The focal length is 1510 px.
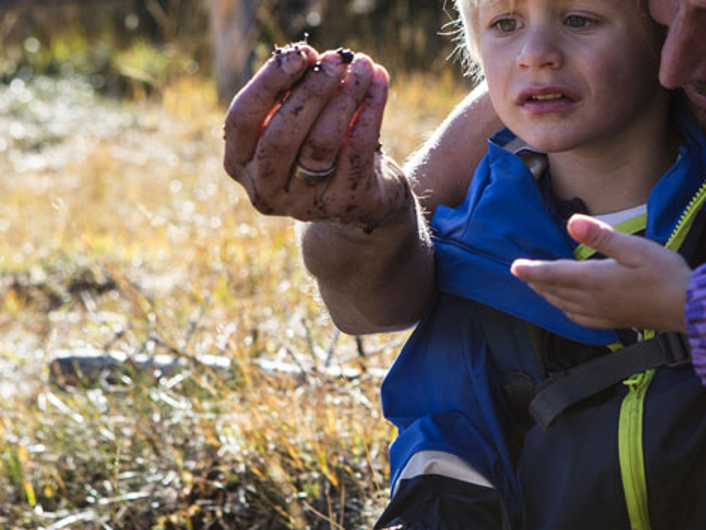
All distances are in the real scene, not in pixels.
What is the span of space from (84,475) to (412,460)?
147cm

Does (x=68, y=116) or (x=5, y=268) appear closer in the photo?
(x=5, y=268)

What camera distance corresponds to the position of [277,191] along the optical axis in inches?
78.0

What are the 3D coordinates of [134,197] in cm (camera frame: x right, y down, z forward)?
(-76, -24, 536)

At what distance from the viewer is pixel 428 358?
7.03 ft

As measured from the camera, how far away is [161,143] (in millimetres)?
6712

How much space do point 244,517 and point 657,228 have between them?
131 centimetres

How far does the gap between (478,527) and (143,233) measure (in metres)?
3.11

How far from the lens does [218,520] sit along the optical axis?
10.0 feet

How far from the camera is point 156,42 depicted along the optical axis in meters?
9.70

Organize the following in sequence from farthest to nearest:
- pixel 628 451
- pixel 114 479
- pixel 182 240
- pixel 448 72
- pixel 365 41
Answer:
pixel 365 41
pixel 448 72
pixel 182 240
pixel 114 479
pixel 628 451

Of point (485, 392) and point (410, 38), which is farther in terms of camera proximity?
point (410, 38)

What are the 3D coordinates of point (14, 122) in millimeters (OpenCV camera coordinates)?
(-1735, -740, 7935)

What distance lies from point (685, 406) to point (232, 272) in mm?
2046

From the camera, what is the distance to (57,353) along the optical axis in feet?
12.7

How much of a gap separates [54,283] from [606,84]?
293cm

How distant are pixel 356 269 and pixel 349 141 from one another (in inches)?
7.9

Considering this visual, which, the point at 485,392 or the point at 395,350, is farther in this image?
the point at 395,350

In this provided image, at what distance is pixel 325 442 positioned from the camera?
9.76ft

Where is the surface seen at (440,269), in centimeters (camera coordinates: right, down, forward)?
(12, 1, 213)

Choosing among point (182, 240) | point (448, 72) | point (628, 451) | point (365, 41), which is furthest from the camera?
point (365, 41)

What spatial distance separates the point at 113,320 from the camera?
3881 mm

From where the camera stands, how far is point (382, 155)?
81.7 inches
